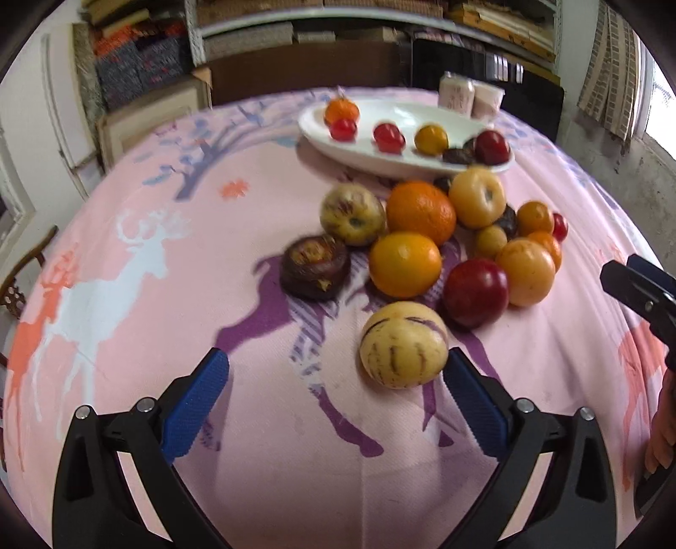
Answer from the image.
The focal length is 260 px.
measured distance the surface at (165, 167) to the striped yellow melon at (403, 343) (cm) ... 36.7
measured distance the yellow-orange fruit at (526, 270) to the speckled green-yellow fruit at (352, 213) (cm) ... 10.9
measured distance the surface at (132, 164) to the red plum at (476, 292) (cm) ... 49.0
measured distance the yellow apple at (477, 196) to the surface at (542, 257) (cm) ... 5.7
